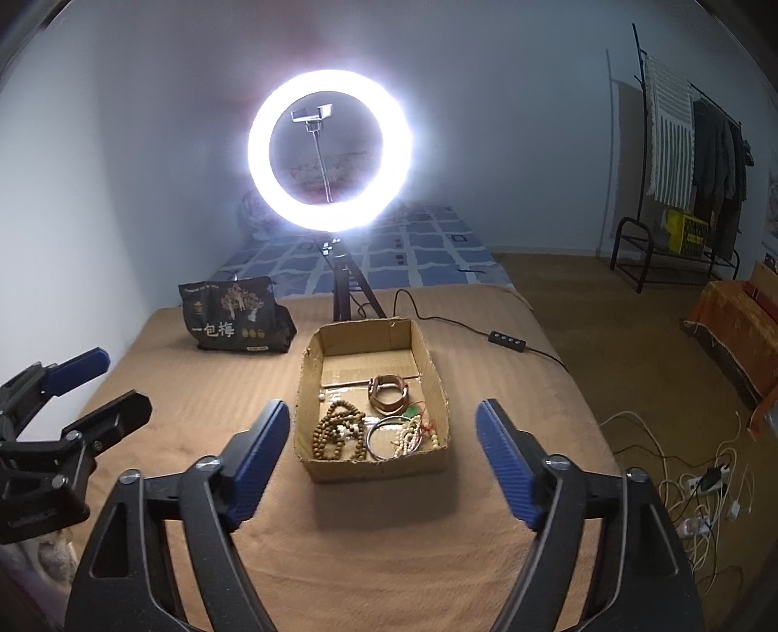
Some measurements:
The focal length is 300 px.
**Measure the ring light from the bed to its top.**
~0.453 metres

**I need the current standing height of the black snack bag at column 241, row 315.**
~0.134 metres

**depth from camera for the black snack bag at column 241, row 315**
~0.518 metres

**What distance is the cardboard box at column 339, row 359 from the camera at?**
~0.504 metres

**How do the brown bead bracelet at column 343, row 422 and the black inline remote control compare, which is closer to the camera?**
the brown bead bracelet

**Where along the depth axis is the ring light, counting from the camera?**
~0.373 metres

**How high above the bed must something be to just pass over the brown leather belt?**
~0.029 metres

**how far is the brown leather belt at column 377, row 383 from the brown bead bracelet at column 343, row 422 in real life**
~0.086 metres

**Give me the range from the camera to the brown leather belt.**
~0.431 metres

